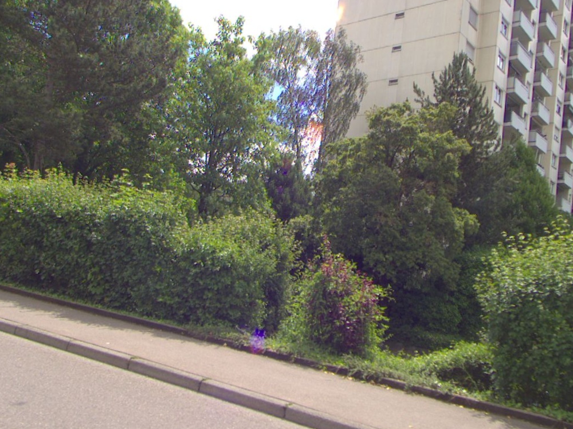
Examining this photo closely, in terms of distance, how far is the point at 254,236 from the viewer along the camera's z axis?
30.8ft

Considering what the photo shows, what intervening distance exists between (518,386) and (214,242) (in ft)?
15.5

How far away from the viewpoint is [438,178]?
2400 cm

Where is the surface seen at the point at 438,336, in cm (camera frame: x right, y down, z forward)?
(616, 478, 2306)

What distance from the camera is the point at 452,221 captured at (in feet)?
74.3

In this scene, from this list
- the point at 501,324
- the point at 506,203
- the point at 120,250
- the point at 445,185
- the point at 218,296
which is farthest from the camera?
the point at 506,203

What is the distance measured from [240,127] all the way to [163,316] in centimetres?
1532

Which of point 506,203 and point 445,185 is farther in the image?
point 506,203

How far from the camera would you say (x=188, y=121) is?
925 inches

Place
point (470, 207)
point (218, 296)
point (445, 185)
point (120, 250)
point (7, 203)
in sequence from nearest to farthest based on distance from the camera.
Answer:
point (218, 296), point (120, 250), point (7, 203), point (445, 185), point (470, 207)

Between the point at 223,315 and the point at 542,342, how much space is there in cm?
449

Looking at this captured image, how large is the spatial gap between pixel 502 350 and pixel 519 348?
27cm

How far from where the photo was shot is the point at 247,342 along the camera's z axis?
25.4 feet

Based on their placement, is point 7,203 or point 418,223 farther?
point 418,223

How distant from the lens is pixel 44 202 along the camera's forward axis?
34.5ft

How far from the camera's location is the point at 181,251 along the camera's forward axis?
9022 mm

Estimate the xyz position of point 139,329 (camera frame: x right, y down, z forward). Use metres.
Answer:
(-2.18, 1.63, 8.18)

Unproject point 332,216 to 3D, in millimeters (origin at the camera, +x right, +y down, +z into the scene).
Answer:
(1945, 109, 24689)

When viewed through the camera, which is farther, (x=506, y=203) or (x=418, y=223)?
(x=506, y=203)

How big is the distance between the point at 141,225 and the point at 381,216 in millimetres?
13731

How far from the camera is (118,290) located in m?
9.43

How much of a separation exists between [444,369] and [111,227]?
5.76 meters

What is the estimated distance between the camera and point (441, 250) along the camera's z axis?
22.0 m
